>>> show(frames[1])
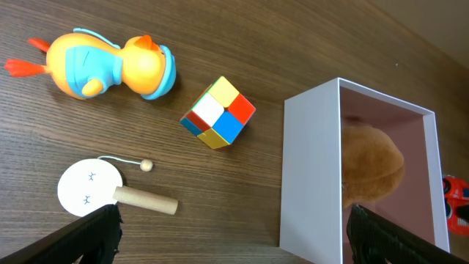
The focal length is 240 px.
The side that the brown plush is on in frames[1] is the right.
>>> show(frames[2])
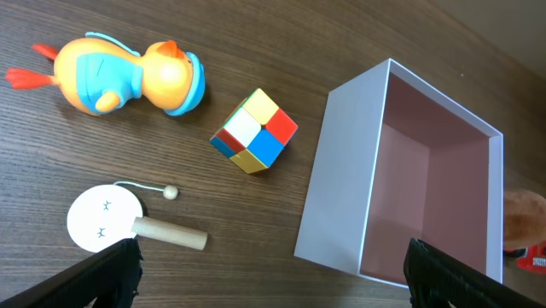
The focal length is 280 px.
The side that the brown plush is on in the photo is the right.
